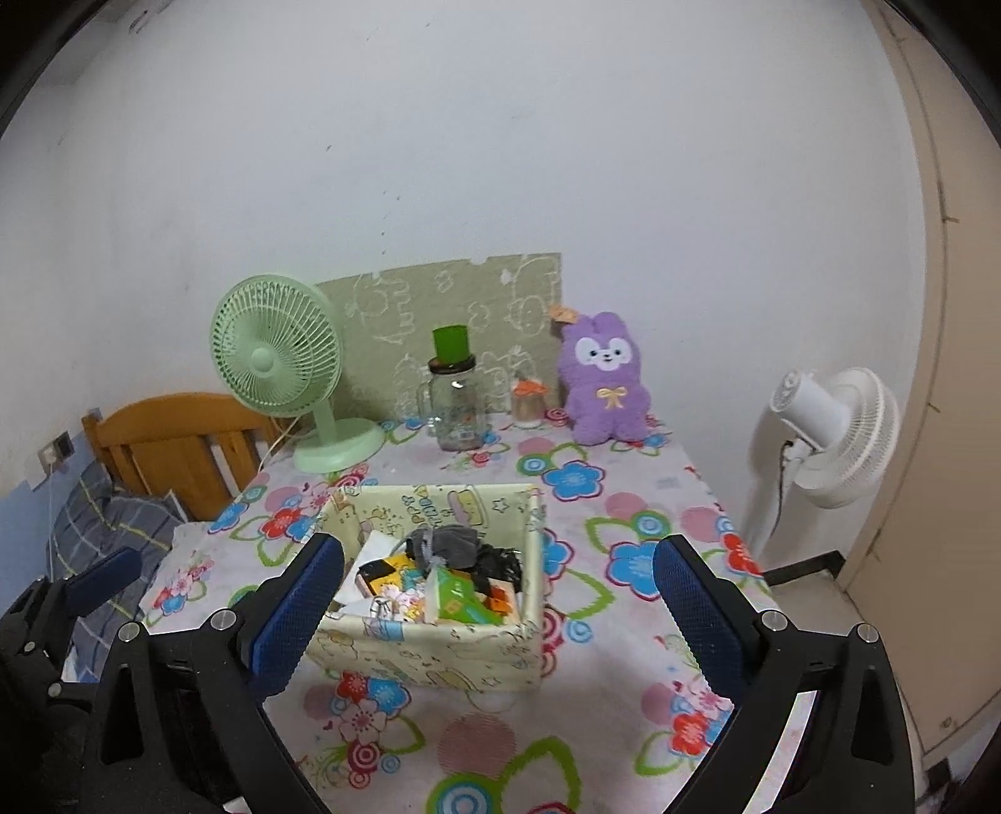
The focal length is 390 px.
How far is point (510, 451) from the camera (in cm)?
58.4
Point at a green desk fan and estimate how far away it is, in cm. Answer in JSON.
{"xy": [282, 370], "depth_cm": 45.6}
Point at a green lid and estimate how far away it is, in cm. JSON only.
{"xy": [452, 344], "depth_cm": 53.8}
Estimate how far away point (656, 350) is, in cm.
66.1
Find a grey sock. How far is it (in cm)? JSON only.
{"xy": [454, 545], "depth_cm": 30.6}
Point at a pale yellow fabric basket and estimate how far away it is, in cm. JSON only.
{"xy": [432, 652], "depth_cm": 21.8}
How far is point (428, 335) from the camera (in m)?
0.664
